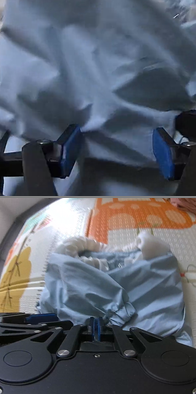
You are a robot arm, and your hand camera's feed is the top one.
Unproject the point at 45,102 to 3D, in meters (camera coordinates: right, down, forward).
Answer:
(-0.031, 0.003, 0.141)

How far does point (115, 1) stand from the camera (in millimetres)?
152

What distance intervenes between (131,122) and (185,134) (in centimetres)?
4.8

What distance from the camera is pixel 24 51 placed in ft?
0.477

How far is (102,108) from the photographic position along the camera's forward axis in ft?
0.490

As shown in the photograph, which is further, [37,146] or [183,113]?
[183,113]

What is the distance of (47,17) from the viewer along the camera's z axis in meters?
0.149

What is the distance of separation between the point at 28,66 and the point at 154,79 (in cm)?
8.0

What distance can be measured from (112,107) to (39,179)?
3.34 inches

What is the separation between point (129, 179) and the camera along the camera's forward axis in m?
0.181

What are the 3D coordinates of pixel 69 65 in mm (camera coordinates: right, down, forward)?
(-17, -19, 148)

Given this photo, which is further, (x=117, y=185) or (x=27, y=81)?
(x=117, y=185)

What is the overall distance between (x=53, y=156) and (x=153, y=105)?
91mm

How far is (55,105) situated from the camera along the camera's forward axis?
143mm

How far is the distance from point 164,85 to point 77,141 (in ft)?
0.241

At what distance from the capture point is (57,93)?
140 mm

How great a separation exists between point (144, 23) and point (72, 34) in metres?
0.048

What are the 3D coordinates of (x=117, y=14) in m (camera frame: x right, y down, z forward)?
(0.012, -0.054, 0.152)

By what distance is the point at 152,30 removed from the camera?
157 mm

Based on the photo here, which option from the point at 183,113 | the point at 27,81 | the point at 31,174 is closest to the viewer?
the point at 31,174

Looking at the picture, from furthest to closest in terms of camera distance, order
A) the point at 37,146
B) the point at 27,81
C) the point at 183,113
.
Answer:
the point at 183,113
the point at 27,81
the point at 37,146

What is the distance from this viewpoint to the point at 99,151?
0.504 feet

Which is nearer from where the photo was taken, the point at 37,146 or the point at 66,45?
the point at 37,146
